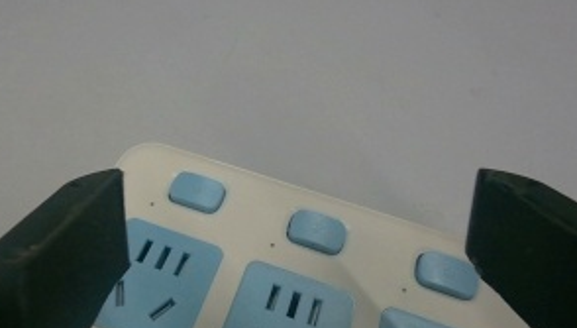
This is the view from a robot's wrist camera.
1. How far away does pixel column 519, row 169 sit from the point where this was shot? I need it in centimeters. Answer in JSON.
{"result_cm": 20.0}
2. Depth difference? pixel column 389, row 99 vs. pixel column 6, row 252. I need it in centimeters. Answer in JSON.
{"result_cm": 15.7}
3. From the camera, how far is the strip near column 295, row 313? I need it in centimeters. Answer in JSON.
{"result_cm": 12.3}
